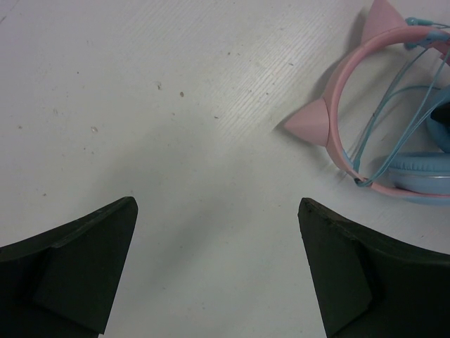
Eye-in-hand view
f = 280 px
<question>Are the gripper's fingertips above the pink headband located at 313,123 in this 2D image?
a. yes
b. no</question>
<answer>b.</answer>
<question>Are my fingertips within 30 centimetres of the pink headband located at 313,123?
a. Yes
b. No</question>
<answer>a.</answer>
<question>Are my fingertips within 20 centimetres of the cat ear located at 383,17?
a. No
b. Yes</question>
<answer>a.</answer>
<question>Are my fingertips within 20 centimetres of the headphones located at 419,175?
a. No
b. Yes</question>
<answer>a.</answer>
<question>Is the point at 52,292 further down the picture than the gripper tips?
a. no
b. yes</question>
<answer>b.</answer>
